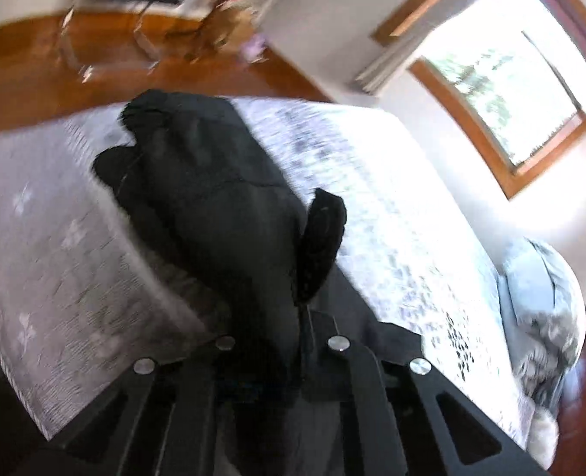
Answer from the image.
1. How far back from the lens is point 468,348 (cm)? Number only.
55.2
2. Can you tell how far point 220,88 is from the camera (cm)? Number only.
146.2
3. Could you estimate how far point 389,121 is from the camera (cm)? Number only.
124.9
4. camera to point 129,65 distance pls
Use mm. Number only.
1058
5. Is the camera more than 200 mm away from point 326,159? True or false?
true
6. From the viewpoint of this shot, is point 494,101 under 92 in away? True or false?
true
